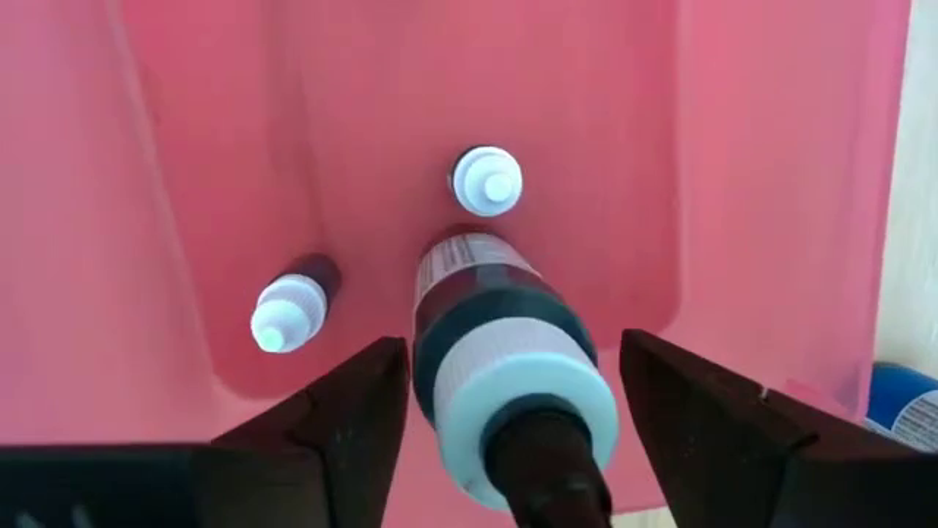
For the white collar at (504, 352), what's the left/right correction for the gripper?
0.5 cm left.

